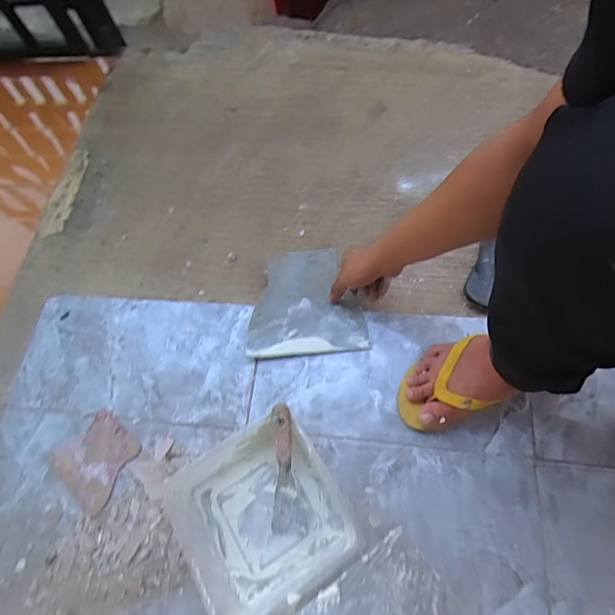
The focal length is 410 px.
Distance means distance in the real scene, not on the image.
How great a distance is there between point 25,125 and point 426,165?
138.6cm

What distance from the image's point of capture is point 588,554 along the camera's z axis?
503 millimetres

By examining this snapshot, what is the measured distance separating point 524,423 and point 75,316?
0.739m

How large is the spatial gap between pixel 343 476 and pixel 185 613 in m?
0.261

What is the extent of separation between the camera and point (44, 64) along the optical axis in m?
1.028

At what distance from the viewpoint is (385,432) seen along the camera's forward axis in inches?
22.99

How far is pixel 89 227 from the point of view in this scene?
79.2 centimetres

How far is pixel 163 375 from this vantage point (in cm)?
65.1

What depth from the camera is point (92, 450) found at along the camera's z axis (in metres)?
0.613

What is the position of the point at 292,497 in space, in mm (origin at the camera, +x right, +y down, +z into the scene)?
(-20, 250, 535)

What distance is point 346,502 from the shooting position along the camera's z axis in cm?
54.6

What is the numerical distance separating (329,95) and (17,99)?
1088mm

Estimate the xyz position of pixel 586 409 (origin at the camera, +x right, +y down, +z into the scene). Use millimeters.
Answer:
(393, 143, 573)

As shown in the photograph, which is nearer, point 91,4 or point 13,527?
point 13,527

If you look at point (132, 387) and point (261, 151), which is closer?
point (132, 387)

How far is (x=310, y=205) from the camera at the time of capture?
808 millimetres

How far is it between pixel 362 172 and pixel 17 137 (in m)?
1.338

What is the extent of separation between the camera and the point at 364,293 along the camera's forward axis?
0.672 metres

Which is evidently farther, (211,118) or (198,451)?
(211,118)

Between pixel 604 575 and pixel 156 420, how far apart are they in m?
0.628

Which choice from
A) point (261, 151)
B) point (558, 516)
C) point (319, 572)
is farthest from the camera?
point (261, 151)

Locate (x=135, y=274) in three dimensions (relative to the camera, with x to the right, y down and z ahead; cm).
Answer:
(-31.8, -6.0, 75.0)

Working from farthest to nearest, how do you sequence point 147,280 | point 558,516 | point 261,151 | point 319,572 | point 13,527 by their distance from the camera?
point 261,151 → point 147,280 → point 13,527 → point 558,516 → point 319,572
